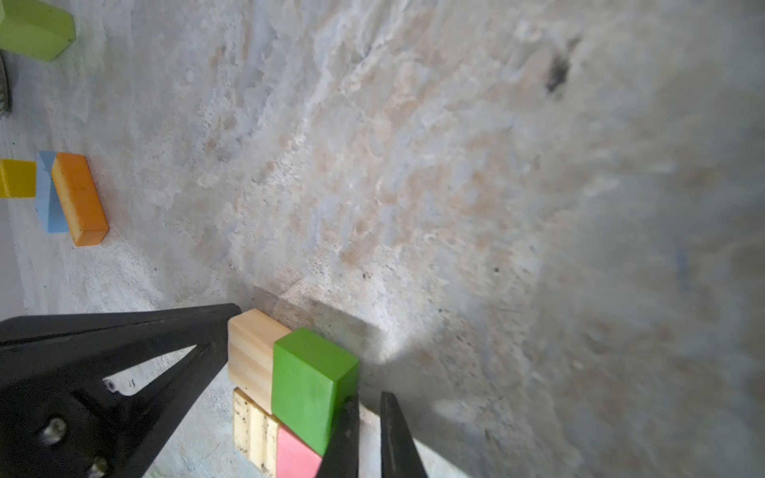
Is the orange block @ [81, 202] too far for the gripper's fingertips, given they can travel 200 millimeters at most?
Yes

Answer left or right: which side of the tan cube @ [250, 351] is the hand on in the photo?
Right

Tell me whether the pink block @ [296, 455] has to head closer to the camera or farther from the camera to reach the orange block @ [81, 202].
Farther

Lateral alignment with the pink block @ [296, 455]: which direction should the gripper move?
Left

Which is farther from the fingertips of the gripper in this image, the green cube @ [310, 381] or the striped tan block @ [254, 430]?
The striped tan block

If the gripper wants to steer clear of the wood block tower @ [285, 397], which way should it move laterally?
Right

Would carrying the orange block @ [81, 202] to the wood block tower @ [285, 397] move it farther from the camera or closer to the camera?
Closer

